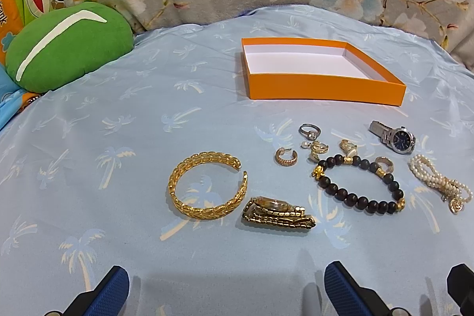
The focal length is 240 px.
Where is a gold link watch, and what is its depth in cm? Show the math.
Location: (278, 214)
Opposite edges: (244, 208), (313, 217)
Size in the image = √((313 − 244)² + (217 − 208)²) = 70 px
Real size ≈ 4.3 cm
Depth = focal length × real size ÷ size in the image = 240 × 4.3 ÷ 70 = 14.7 cm
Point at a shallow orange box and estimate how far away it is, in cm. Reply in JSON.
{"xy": [323, 88], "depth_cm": 24.0}
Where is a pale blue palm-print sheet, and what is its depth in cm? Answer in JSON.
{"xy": [67, 175], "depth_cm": 20.2}
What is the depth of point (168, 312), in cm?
11.6
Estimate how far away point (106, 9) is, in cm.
46.8
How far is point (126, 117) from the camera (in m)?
0.262
